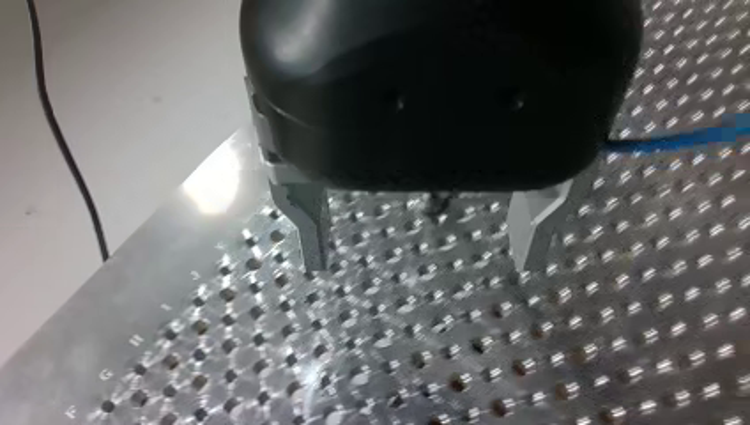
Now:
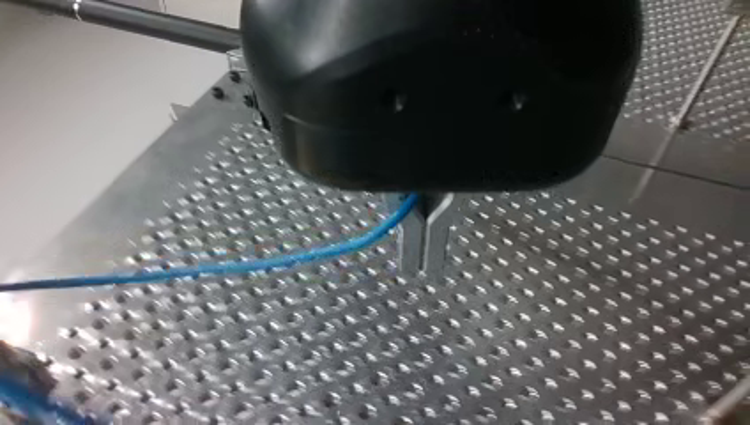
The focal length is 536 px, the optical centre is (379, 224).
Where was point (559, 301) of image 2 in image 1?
out of view
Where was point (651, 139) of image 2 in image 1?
out of view
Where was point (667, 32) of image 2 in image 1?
out of view
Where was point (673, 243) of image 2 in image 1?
out of view
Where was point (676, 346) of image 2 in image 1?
out of view
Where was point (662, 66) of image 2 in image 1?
out of view
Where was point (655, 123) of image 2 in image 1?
out of view
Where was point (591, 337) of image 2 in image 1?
out of view
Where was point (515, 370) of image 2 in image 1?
out of view
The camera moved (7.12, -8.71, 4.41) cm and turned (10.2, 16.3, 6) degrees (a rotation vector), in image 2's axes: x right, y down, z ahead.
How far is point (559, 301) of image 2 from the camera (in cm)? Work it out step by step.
In image 1: out of view, so can't triangulate
Depth by eye: about 34.5 cm
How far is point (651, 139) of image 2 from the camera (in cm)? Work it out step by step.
In image 1: out of view, so can't triangulate
Depth by eye: about 47.4 cm
